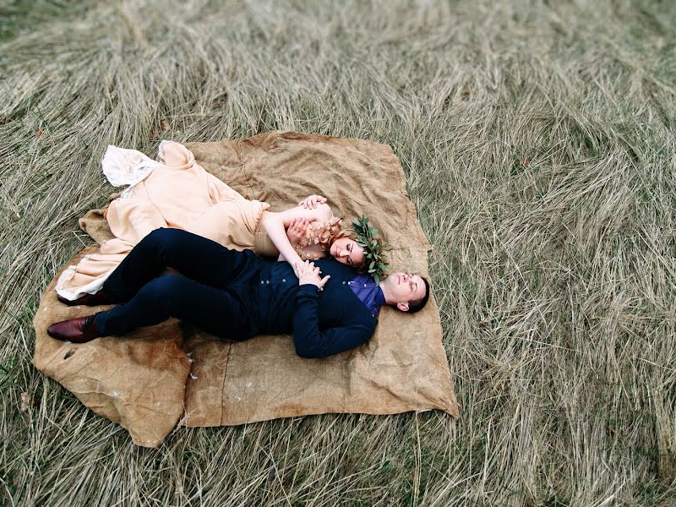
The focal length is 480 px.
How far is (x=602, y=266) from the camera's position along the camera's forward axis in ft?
10.0

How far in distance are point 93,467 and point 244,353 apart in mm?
917

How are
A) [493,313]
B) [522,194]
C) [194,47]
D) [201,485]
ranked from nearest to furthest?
[201,485]
[493,313]
[522,194]
[194,47]

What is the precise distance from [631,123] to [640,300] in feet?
5.26

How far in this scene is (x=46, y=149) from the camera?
346 cm

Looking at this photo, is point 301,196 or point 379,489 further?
point 301,196

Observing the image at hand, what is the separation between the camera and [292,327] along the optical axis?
2757 mm

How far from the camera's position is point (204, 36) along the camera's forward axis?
4.39 metres

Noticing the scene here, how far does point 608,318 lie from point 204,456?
2.41 meters

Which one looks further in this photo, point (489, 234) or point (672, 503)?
point (489, 234)

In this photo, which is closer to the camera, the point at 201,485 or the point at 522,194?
the point at 201,485

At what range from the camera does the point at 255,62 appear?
165 inches

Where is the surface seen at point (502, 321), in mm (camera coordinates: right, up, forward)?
(992, -410, 2912)

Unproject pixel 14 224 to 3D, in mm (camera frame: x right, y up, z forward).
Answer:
(-2009, 181, 3039)

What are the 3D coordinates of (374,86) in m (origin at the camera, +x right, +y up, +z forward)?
(0.31, 1.42, 4.11)

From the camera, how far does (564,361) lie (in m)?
2.78

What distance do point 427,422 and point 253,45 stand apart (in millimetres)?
3550

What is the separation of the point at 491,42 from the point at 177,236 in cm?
362

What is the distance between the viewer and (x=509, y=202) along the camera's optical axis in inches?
135

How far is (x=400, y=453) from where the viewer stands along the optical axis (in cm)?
255

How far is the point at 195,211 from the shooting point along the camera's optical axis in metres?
3.10

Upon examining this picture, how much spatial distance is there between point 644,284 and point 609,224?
1.56 feet

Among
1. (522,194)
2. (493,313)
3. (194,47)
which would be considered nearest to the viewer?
(493,313)
